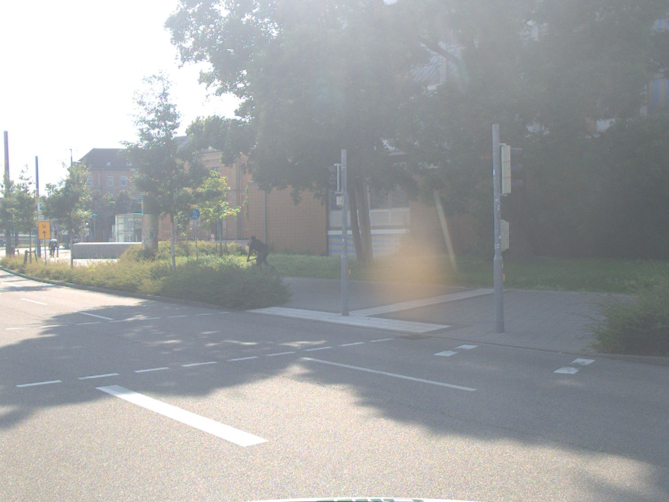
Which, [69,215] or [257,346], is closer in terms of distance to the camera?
[257,346]

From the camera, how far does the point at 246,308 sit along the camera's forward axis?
1685 cm

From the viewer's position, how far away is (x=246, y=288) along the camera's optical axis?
677 inches

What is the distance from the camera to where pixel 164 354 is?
999 centimetres

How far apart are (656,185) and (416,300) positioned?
45.9 feet

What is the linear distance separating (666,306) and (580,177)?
11.7m

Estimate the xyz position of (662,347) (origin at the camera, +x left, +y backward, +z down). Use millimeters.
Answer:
(-4506, -9297, 1271)

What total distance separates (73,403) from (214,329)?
609 cm

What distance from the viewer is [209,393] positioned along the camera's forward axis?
732 cm

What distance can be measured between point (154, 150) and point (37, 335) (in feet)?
30.7

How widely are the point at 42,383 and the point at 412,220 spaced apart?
104ft

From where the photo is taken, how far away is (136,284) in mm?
22094

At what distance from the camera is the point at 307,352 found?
1000cm

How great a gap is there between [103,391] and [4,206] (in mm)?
48088

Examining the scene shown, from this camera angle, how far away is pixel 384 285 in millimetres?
20961

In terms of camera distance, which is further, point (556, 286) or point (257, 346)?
point (556, 286)

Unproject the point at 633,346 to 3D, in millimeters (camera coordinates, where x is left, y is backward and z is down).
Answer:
(-4260, -9642, 1302)

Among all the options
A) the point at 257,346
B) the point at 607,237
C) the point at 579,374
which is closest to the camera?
the point at 579,374

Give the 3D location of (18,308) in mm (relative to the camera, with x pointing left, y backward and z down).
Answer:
(8258, -17618, 1444)

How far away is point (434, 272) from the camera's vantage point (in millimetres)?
22757

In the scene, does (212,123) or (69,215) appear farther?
(69,215)

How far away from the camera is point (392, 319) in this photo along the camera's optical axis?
45.5 ft

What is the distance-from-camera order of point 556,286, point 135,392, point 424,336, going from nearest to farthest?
point 135,392
point 424,336
point 556,286
